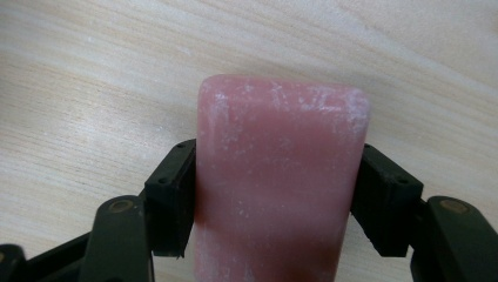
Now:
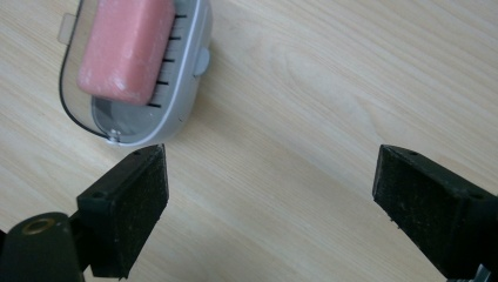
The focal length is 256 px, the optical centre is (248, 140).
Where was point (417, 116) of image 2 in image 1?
out of view
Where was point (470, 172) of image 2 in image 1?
out of view
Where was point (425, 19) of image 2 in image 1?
out of view
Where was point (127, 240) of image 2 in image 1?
on the gripper
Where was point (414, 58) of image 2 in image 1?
out of view
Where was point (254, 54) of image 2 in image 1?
out of view
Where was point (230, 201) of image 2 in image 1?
hidden
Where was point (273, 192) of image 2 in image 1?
hidden
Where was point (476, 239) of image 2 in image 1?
on the gripper
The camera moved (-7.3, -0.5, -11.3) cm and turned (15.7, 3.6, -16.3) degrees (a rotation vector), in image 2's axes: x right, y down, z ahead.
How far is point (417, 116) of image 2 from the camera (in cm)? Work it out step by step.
Same point in image 1: out of view, so can't triangulate
Depth by eye ≈ 21.9 cm
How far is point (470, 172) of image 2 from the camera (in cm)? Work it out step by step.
Same point in image 1: out of view, so can't triangulate
Depth by eye ≈ 21.6 cm
